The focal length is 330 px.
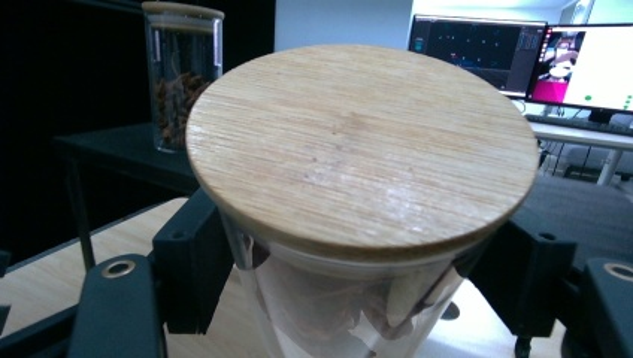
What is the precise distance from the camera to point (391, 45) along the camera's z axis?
1771 millimetres

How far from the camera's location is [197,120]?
0.07 metres

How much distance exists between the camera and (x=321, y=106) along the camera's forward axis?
7.0 cm

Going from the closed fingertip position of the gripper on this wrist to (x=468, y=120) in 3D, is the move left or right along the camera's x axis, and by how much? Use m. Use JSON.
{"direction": "right", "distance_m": 0.023}

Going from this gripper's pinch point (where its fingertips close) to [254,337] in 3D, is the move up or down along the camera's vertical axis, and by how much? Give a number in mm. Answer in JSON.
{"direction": "down", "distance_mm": 176}

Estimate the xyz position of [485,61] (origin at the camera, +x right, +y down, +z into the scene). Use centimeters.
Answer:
(90.4, -63.1, 170.9)

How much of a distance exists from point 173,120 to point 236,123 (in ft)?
0.82

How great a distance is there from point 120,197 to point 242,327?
104.4cm

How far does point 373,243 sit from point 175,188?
0.766 feet

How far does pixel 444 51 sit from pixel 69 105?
5.634 ft

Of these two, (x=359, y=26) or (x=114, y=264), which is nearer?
(x=114, y=264)

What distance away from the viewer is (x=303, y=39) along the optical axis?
73.94 inches

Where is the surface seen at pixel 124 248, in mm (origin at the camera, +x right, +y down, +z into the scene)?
(-302, 107, 512)

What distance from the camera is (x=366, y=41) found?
1.80 meters

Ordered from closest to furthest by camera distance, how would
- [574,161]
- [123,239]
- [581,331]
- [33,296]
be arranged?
1. [581,331]
2. [33,296]
3. [123,239]
4. [574,161]

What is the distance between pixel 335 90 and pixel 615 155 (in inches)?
79.54

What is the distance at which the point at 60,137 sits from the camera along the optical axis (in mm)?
301

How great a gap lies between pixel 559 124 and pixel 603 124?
0.19m

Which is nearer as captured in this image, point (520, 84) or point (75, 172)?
point (75, 172)

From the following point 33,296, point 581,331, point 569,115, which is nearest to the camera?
point 581,331

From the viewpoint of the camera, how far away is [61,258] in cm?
47.5

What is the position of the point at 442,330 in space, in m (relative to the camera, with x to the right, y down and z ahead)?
(0.164, 0.193, 0.417)

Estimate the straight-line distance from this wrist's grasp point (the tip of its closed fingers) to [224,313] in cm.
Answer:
36.0

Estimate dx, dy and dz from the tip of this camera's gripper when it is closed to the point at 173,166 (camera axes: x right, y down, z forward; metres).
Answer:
(-0.120, -0.020, 0.143)

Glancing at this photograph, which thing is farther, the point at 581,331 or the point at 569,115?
the point at 569,115

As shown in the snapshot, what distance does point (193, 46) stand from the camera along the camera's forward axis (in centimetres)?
27.6

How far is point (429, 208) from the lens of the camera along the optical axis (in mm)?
51
